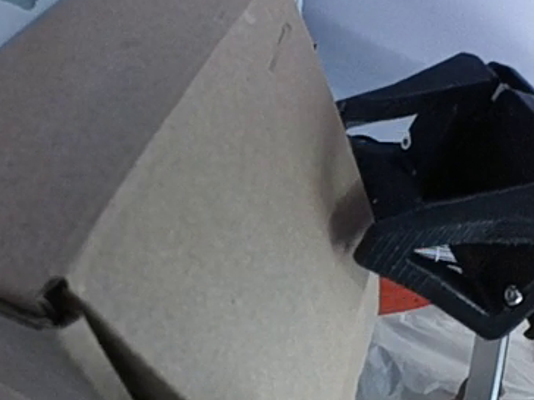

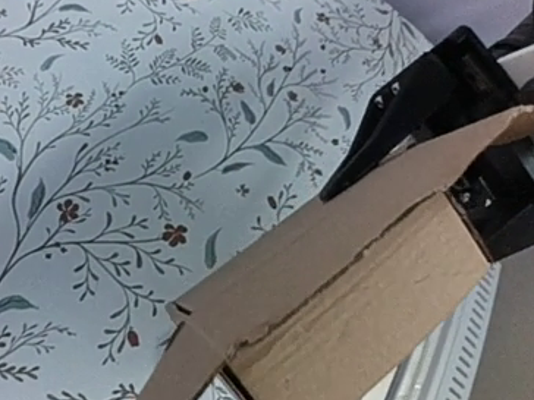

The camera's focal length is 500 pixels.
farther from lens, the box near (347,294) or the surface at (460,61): the surface at (460,61)
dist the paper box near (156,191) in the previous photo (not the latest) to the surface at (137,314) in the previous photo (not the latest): 1.8 centimetres
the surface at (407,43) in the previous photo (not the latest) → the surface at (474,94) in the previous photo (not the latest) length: 40.1 centimetres
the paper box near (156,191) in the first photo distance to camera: 7.3 centimetres
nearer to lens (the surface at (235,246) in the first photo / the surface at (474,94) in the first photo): the surface at (235,246) in the first photo
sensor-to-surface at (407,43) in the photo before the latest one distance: 53.9 centimetres
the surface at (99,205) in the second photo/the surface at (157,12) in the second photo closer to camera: the surface at (99,205) in the second photo
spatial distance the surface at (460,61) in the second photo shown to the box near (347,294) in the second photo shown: 12.7 centimetres
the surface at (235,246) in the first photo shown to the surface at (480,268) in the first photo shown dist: 10.8 centimetres
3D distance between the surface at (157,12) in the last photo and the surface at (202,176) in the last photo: 16.7 centimetres
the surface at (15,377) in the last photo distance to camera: 24.6 centimetres
